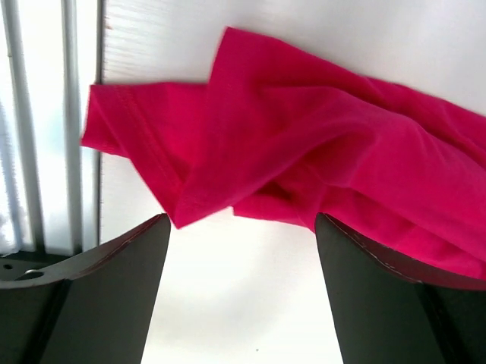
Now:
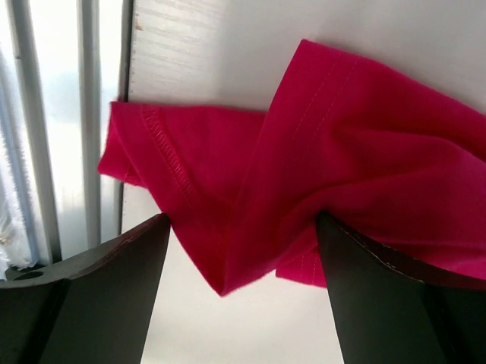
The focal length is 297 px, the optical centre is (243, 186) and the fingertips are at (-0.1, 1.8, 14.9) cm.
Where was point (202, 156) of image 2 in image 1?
[165, 122]
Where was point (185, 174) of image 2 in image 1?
[153, 138]
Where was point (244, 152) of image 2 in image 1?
[196, 113]
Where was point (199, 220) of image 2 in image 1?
[167, 173]
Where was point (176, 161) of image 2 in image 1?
[146, 128]
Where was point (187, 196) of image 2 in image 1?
[155, 154]
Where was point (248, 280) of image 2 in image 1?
[204, 215]
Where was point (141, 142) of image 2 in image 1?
[118, 115]
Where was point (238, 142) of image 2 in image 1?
[190, 106]
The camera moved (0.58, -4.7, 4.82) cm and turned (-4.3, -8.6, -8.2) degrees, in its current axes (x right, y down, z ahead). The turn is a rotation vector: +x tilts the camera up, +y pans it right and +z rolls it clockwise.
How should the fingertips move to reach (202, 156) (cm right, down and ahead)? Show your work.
Same point in image 1: (165, 122)
Lens distortion: small
With the camera's turn undone = (165, 122) rotated by (4.3, 8.6, 8.2) degrees = (221, 93)
Disparity in y = 93 − 156 = -63 px
Pixels from centre = 93 − 186 = -93 px
Depth = (focal length × move down − pixels from centre × move ahead) ÷ disparity = (297 × (-4.7) − (-93) × 4.82) ÷ (-63) = (-1395.9 − (-448.26)) ÷ (-63) = -947.64 ÷ (-63) = 15.0 cm
Right of the camera = (x − centre x) × depth ÷ focal length = (202 − 243) × 15.0 ÷ 297 = -2.1 cm
Down from the camera = (y − centre y) × depth ÷ focal length = (156 − 186) × 15.0 ÷ 297 = -1.5 cm
Offset = (right, down, depth) − fingertips = (-2.1, -1.5, 15.0) − (-0.1, 1.8, 14.9) = (-2.0, -3.3, 0.1) cm
Is that point where the fingertips would close? no
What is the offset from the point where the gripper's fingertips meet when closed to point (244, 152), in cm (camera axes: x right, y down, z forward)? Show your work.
Same point in image 1: (196, 113)
Lens distortion: small
With the camera's turn undone = (196, 113) rotated by (4.3, 8.6, 8.2) degrees = (253, 87)
Disparity in y = 87 − 152 = -65 px
Pixels from centre = 87 − 186 = -99 px
Depth = (focal length × move down − pixels from centre × move ahead) ÷ disparity = (297 × (-4.7) − (-99) × 4.82) ÷ (-65) = (-1395.9 − (-477.18)) ÷ (-65) = -918.72 ÷ (-65) = 14.1 cm
Right of the camera = (x − centre x) × depth ÷ focal length = (244 − 243) × 14.1 ÷ 297 = 0.0 cm
Down from the camera = (y − centre y) × depth ÷ focal length = (152 − 186) × 14.1 ÷ 297 = -1.6 cm
Offset = (right, down, depth) − fingertips = (0.0, -1.6, 14.1) − (-0.1, 1.8, 14.9) = (0.1, -3.4, -0.8) cm
Is that point where the fingertips would close? no
